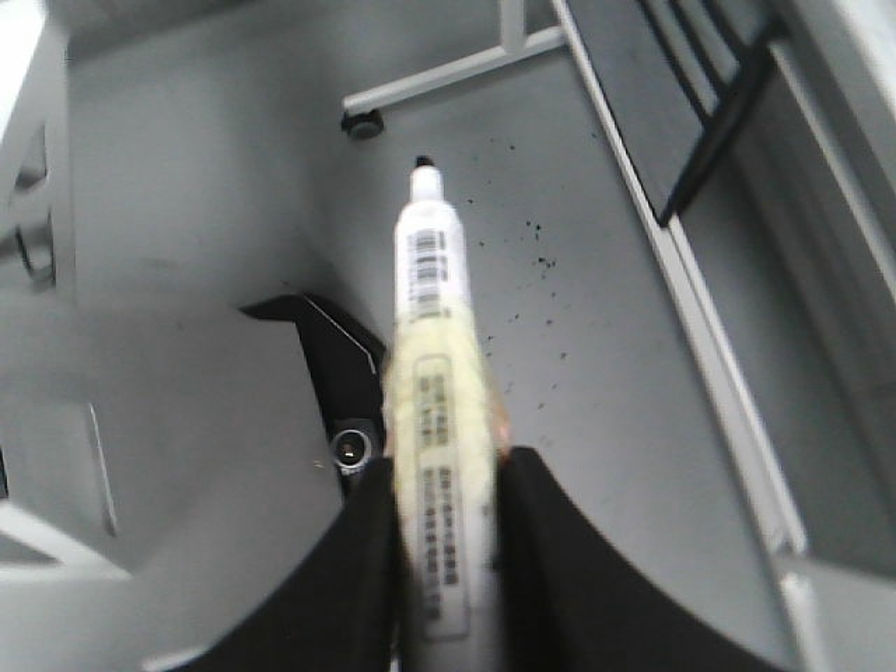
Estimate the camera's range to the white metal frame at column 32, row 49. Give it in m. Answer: About 0.392 metres
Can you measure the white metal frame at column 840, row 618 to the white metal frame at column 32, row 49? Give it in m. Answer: About 0.657 metres
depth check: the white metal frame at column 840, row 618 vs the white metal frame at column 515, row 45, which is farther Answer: The white metal frame at column 515, row 45
